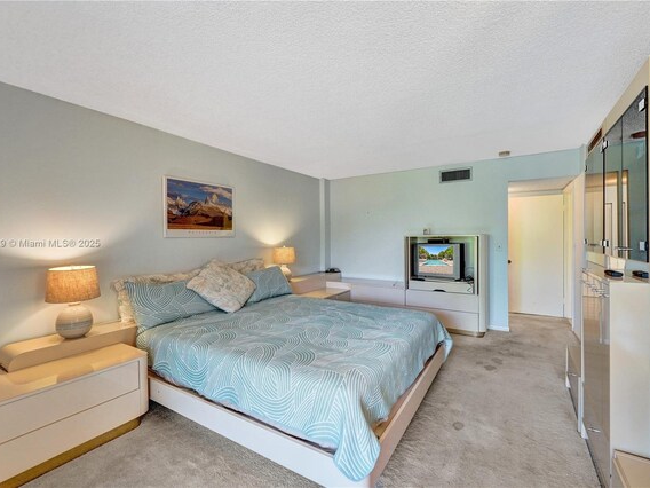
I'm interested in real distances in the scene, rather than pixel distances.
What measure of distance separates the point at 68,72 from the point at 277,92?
1404mm

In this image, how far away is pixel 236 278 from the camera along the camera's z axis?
3.25 metres

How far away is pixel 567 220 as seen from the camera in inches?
188

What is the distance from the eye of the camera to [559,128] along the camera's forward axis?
10.2ft

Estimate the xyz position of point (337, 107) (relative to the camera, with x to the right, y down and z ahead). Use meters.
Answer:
(0.10, -1.18, 2.54)

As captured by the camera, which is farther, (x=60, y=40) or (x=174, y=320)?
(x=174, y=320)

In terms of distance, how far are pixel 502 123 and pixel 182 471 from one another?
12.5 feet

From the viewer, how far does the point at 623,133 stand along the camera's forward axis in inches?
71.7

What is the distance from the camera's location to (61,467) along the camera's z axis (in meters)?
1.79

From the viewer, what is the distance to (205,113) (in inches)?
103

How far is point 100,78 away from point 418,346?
3049 mm

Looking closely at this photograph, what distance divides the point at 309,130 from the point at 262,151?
97 cm

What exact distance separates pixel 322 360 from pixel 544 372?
8.39 feet

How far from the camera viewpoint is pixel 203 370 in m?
2.01

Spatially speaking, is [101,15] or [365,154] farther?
[365,154]

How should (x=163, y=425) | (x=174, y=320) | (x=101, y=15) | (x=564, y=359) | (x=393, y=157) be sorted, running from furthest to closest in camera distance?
(x=393, y=157)
(x=564, y=359)
(x=174, y=320)
(x=163, y=425)
(x=101, y=15)

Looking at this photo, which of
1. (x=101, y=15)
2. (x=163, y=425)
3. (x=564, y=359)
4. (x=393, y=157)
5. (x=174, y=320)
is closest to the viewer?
(x=101, y=15)

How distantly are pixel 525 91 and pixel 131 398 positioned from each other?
12.2ft

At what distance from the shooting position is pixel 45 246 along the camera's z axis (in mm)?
2274

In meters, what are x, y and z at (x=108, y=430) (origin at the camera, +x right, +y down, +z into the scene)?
(-1.49, 1.27, 1.99)

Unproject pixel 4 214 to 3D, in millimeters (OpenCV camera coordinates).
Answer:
(-2312, -211, 2080)

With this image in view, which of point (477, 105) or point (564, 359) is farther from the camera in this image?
point (564, 359)

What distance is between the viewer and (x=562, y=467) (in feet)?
5.86
